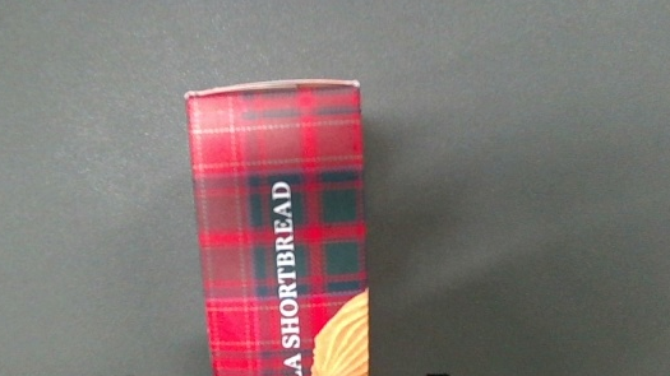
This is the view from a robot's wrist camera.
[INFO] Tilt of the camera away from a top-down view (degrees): 5 degrees
